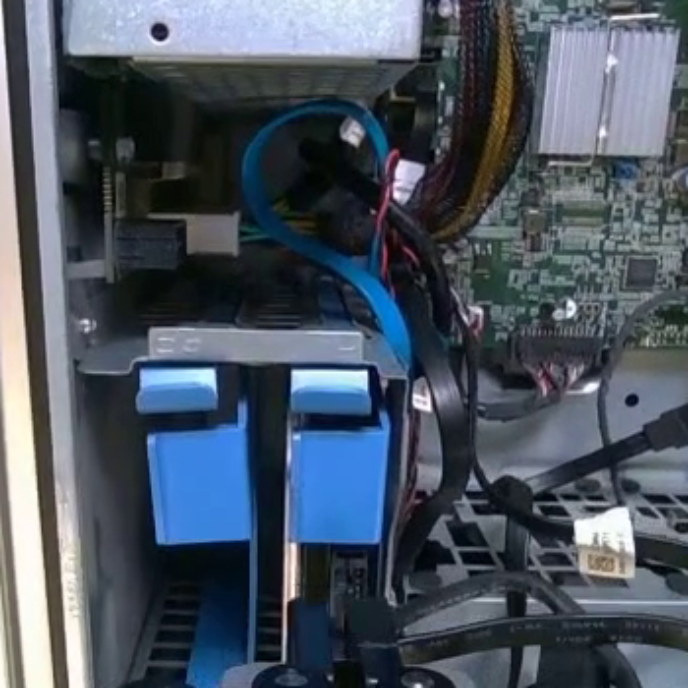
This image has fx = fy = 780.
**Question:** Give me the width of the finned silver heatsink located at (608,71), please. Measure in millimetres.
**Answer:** 44 millimetres

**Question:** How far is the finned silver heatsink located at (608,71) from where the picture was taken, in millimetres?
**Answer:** 263 millimetres

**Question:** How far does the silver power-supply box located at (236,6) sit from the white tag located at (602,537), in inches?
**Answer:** 5.6 inches

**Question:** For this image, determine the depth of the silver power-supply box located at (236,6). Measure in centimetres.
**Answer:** 13.3 centimetres

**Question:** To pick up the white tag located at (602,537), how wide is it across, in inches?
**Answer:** 0.5 inches

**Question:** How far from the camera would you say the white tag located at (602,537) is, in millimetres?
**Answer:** 184 millimetres

